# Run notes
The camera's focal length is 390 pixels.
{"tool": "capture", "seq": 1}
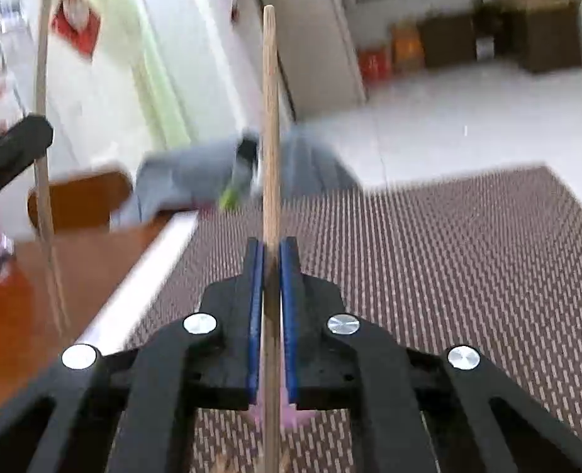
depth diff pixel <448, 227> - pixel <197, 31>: -145.6 centimetres.
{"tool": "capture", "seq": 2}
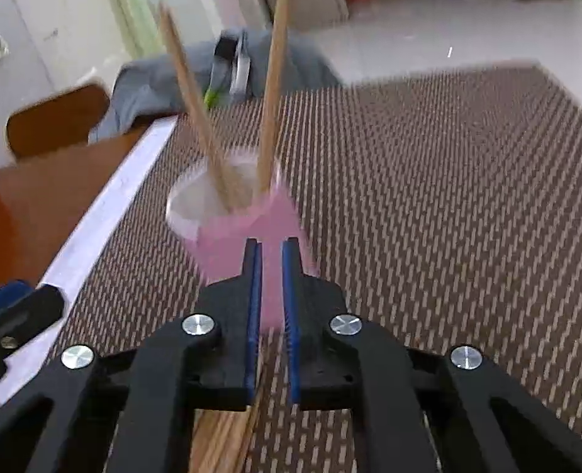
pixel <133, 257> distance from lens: 39.1 centimetres.
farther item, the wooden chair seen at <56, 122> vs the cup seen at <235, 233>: The wooden chair.
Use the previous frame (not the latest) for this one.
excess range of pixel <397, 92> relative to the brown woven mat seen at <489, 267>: 320.7 centimetres.
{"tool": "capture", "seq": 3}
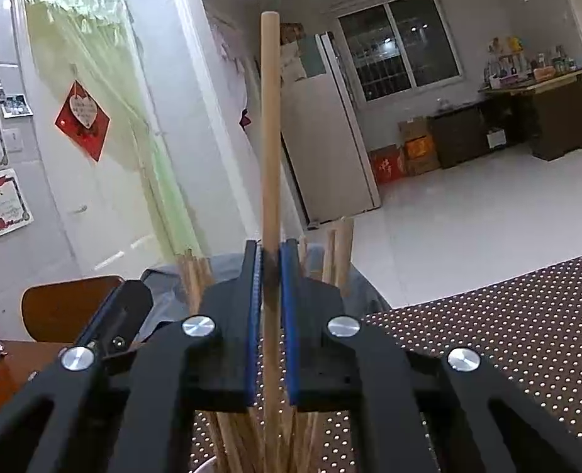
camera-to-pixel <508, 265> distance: 181.5 centimetres.
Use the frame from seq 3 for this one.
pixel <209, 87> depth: 206.6 centimetres.
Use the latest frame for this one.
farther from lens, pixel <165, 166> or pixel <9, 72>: Pixel <165, 166>.
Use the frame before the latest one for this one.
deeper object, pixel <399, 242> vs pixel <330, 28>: Pixel <330, 28>.
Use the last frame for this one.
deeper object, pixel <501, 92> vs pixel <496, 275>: Pixel <501, 92>.
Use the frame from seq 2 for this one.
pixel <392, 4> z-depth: 328.8 centimetres.
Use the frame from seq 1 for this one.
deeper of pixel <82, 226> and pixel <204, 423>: Pixel <82, 226>.
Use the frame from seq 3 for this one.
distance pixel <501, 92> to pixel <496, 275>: 266.4 centimetres.
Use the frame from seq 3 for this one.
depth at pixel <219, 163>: 218.4 centimetres.
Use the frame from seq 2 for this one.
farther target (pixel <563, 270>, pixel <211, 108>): Pixel <211, 108>.
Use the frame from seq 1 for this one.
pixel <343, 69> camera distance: 331.9 centimetres.
